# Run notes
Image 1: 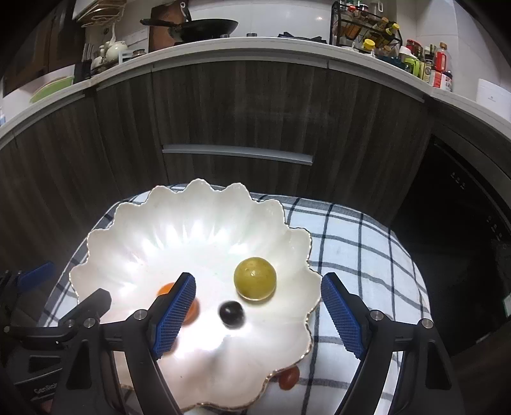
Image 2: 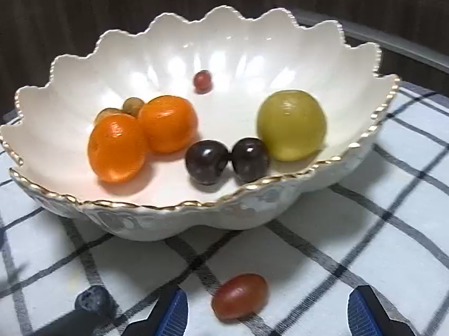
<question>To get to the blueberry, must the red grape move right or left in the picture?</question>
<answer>left</answer>
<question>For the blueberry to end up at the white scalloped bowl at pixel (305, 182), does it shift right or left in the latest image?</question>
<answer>right</answer>
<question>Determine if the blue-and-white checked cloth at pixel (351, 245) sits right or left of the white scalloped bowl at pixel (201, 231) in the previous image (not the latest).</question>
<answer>right</answer>
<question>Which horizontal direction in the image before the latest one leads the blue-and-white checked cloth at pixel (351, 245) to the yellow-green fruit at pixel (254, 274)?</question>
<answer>left</answer>
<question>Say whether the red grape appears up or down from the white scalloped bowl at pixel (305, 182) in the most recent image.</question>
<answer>down</answer>
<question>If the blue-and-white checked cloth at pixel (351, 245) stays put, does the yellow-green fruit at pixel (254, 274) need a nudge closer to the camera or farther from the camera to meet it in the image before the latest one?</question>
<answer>farther</answer>
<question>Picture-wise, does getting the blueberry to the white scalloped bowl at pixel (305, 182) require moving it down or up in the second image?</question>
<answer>up</answer>
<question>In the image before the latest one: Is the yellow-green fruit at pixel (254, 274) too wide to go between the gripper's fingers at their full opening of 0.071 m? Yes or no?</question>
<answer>no</answer>
